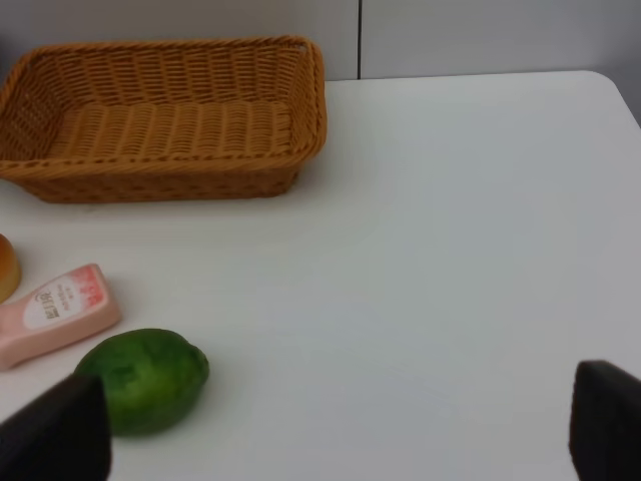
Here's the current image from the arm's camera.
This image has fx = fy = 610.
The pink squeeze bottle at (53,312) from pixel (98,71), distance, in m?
The pink squeeze bottle at (53,312) and pixel (98,71) sit about 0.290 meters from each other.
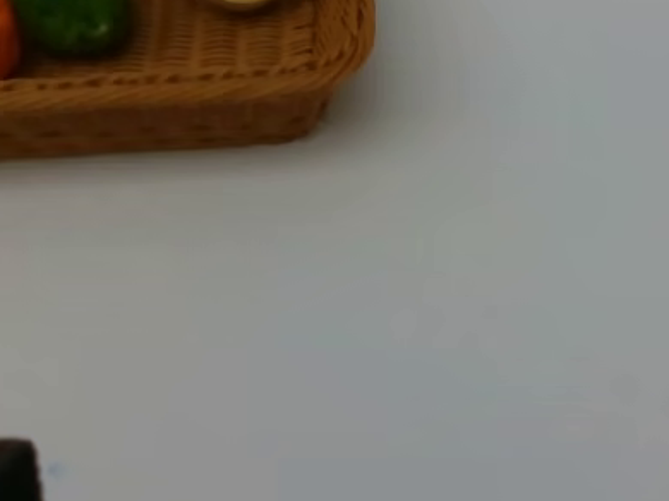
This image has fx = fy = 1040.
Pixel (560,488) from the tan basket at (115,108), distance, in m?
Pixel (560,488) and the tan basket at (115,108) sit about 0.266 meters from each other.
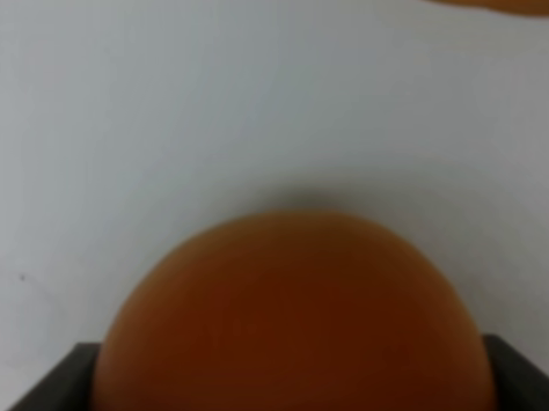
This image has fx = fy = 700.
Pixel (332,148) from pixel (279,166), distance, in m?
Pixel (332,148) and pixel (279,166) sit about 0.011 meters from each other.
